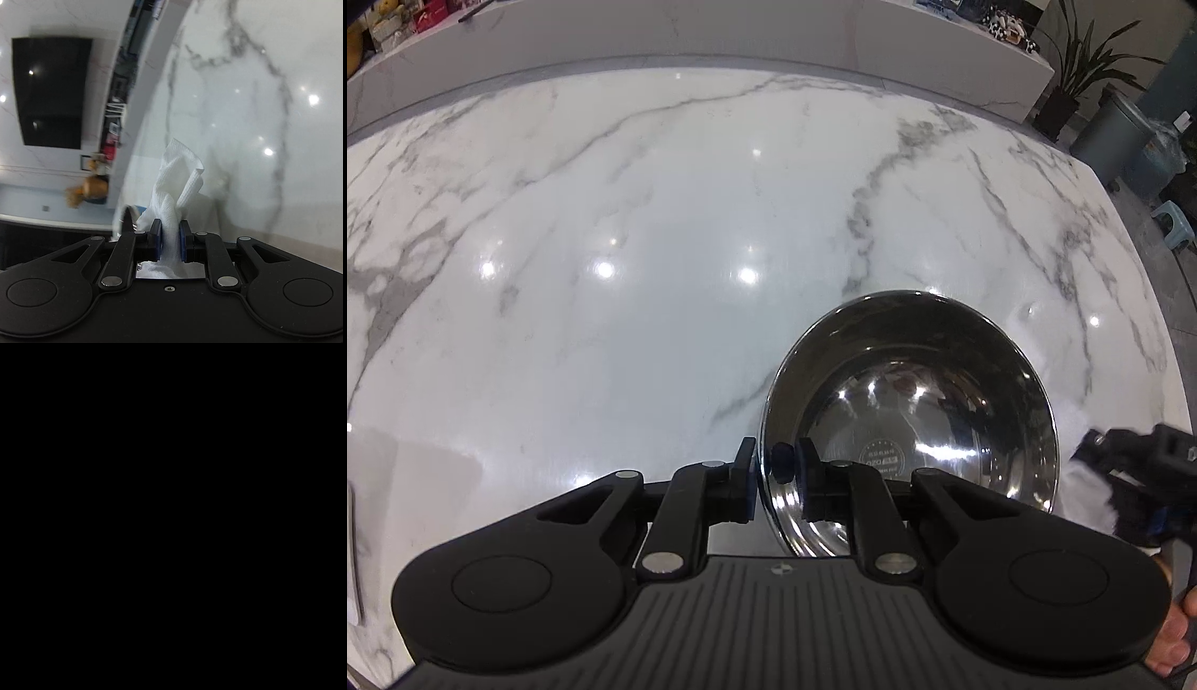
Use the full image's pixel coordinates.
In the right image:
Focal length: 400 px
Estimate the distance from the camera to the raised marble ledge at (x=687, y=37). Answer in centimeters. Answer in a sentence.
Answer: The raised marble ledge at (x=687, y=37) sits about 97 cm away.
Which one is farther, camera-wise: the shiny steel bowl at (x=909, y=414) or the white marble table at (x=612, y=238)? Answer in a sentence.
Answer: That's the white marble table.
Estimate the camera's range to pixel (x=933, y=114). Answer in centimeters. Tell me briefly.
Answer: About 36 cm from the camera.
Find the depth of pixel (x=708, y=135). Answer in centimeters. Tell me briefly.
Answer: Somewhere near 29 cm.
